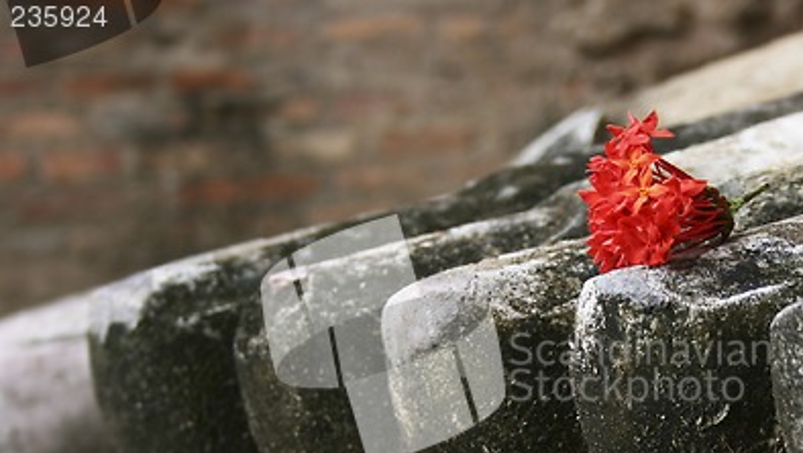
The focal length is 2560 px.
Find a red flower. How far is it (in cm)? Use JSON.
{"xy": [647, 203], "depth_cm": 140.3}
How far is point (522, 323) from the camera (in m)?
1.463
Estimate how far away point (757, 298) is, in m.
1.335
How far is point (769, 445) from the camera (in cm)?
135.5
